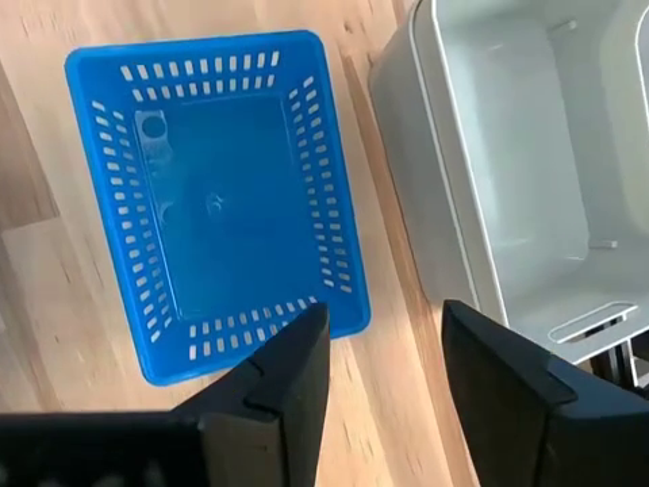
[INFO] distance camera to the point at (60, 380): 0.25 meters
[INFO] the point at (208, 83) distance from viewpoint: 0.24 meters
[INFO] farther from camera (the point at (379, 444) vs the point at (341, 169)): the point at (379, 444)
[INFO] the point at (590, 317) depth value: 0.25 meters
[INFO] estimated depth of the point at (265, 152): 0.27 meters
[INFO] point-to-point distance the point at (379, 444)–the point at (590, 317): 0.16 meters
